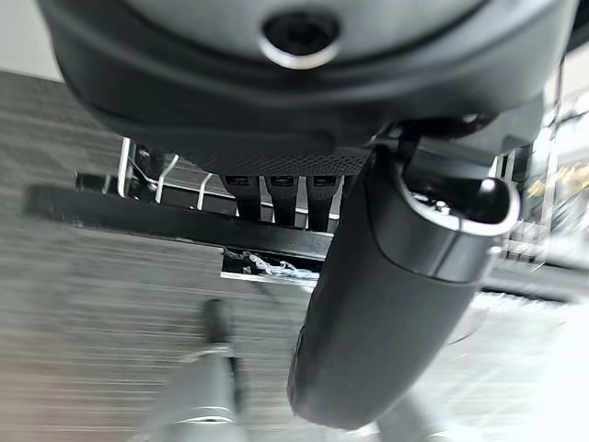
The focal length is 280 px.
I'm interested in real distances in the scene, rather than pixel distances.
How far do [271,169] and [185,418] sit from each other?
0.299m

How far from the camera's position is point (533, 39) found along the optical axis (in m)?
0.046

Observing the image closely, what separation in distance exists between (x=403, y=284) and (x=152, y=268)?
0.761 m

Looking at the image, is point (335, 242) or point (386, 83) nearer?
point (386, 83)

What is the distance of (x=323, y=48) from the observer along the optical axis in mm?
50

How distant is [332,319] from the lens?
0.293 feet

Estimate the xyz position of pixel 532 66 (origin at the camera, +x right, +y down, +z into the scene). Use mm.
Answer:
(40, -29, 49)

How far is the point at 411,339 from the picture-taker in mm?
80

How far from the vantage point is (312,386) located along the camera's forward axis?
0.331ft

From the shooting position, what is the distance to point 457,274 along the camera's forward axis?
0.065 meters

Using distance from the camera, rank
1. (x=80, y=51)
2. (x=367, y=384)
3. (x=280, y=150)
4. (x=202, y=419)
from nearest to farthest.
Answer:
1. (x=80, y=51)
2. (x=280, y=150)
3. (x=367, y=384)
4. (x=202, y=419)

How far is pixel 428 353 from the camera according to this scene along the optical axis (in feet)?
0.270

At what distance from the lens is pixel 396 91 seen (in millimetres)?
53

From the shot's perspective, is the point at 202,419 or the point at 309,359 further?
the point at 202,419

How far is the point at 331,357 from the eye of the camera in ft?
0.309

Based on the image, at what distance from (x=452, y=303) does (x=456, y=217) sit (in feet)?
0.081

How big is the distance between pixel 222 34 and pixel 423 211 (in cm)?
5.2

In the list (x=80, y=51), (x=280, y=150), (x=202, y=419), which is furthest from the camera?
(x=202, y=419)

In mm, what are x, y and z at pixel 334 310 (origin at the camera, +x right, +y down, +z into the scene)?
(9, 25, 88)

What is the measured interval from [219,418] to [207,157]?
0.307 meters

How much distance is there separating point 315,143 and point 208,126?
24mm

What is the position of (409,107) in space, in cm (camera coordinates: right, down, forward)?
(2.0, -2.5, 5.5)

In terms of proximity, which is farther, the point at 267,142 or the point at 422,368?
the point at 422,368
